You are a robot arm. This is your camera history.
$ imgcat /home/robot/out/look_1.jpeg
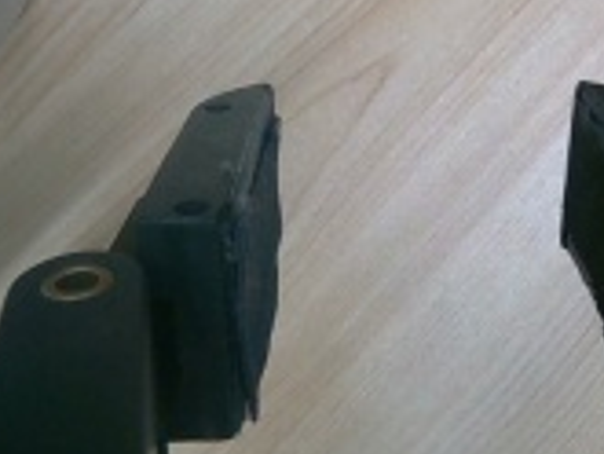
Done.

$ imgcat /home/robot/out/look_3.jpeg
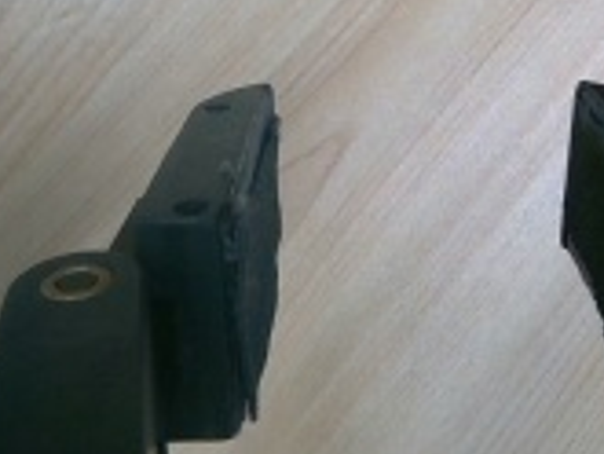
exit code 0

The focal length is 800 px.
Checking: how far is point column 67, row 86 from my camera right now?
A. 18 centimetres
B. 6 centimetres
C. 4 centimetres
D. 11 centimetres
A.
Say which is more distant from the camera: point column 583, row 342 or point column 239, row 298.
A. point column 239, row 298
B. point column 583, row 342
B.
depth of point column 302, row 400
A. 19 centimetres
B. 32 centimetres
A.
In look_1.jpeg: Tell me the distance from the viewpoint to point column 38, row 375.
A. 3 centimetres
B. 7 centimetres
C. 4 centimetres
B.
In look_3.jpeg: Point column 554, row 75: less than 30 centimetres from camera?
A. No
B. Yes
B.
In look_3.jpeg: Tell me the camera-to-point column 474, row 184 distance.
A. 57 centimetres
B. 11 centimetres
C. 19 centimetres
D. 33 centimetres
C.
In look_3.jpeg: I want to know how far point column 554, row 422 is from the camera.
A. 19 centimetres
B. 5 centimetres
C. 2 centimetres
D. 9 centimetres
A.
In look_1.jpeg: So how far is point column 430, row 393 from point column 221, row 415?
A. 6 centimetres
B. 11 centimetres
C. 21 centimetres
B.
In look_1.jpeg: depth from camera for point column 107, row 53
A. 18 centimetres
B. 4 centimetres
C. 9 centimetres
A.
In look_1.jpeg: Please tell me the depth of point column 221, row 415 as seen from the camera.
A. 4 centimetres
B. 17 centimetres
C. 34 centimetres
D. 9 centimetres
D.
